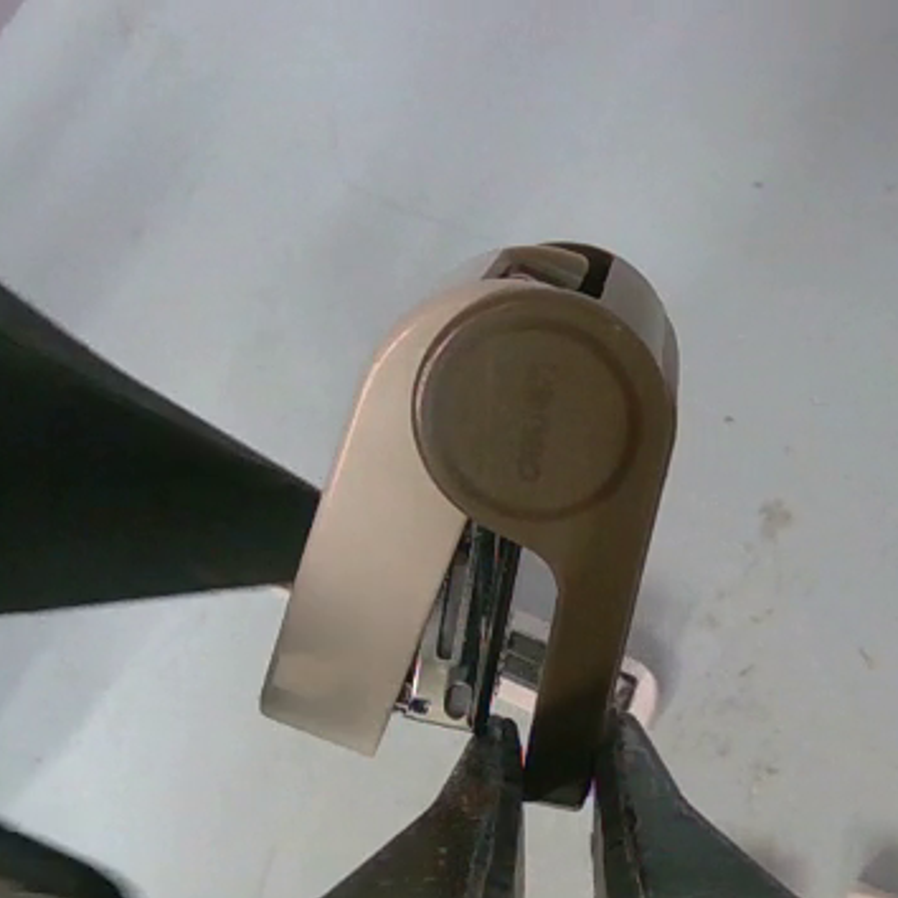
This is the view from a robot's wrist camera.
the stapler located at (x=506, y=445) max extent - 2.3 in
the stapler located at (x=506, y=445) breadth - 1.3 in
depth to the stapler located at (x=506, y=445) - 4.3 in
